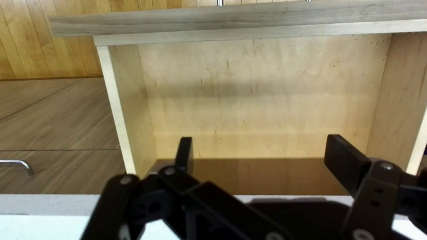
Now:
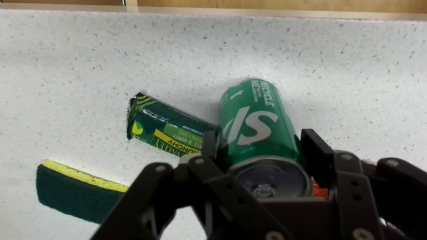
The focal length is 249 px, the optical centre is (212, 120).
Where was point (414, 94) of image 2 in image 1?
out of view
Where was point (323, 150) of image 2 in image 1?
on the gripper
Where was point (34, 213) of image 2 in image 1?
out of view
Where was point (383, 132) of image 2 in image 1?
out of view
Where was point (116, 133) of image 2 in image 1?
out of view
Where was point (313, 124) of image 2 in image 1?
out of view
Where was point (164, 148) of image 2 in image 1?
out of view
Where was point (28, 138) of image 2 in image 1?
out of view
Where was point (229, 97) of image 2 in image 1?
out of view
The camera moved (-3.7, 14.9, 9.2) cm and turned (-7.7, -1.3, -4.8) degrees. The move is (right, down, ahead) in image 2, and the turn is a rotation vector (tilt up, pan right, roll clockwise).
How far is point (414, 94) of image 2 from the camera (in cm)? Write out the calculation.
In image 1: out of view, so can't triangulate
Depth by eye ≈ 21.2 cm
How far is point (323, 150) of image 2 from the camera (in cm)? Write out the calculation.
In image 1: it moves with the camera, so can't triangulate
Depth by eye ≈ 13.6 cm
